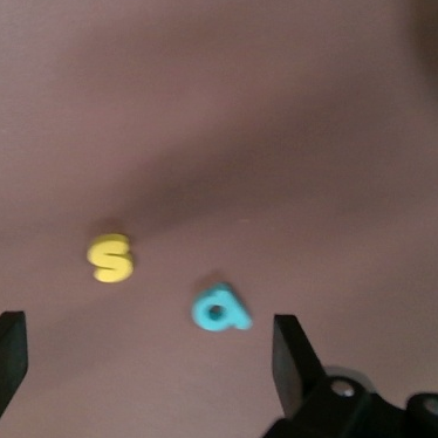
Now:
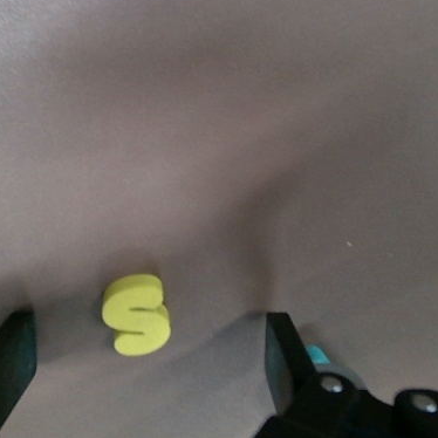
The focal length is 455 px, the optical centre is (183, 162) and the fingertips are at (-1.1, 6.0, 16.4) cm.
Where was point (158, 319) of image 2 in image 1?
[125, 261]
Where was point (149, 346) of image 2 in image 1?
[118, 277]
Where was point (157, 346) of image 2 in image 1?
[124, 277]
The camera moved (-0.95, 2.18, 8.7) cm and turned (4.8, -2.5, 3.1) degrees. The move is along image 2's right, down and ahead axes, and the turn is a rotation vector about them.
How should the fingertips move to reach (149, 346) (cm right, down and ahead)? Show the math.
Same point in image 1: (118, 277)
Lens distortion: small
With the camera's turn undone = (118, 277) rotated by (-4.8, 2.5, -3.1) degrees = (144, 321)
Shift in y = 321 - 346 = -25 px
Pixels from centre = 321 - 162 = 159 px
Depth = (focal length * move down - pixels from centre * move ahead) / shift = (455 * 2.18 - 159 * 8.7) / (-25) = (991.9 - 1383.3) / (-25) = -391.4 / (-25) = 15.7 cm
Right of the camera = (x - centre x) * depth / focal length = (149 - 183) * 15.7 / 455 = -1.2 cm
Down from the camera = (y - centre y) * depth / focal length = (346 - 162) * 15.7 / 455 = 6.3 cm
From the fingertips = (right, down, depth) - fingertips = (-1.2, 6.3, 15.7) - (-1.1, 6.0, 16.4) = (-0.1, 0.3, -0.7) cm
Between the fingers? yes
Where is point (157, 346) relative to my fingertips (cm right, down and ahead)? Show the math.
Same point in image 1: (124, 277)
Lens distortion: small
With the camera's turn undone = (124, 277) rotated by (-4.8, 2.5, -3.1) degrees = (150, 320)
Shift in y = 320 - 346 = -26 px
Pixels from centre = 320 - 162 = 158 px
Depth = (focal length * move down - pixels from centre * move ahead) / shift = (455 * 2.18 - 158 * 8.7) / (-26) = (991.9 - 1374.6) / (-26) = -382.7 / (-26) = 14.7 cm
Right of the camera = (x - centre x) * depth / focal length = (157 - 183) * 14.7 / 455 = -0.8 cm
Down from the camera = (y - centre y) * depth / focal length = (346 - 162) * 14.7 / 455 = 5.9 cm
From the fingertips = (right, down, depth) - fingertips = (-0.8, 5.9, 14.7) - (-1.1, 6.0, 16.4) = (0.3, -0.1, -1.7) cm
Between the fingers? yes
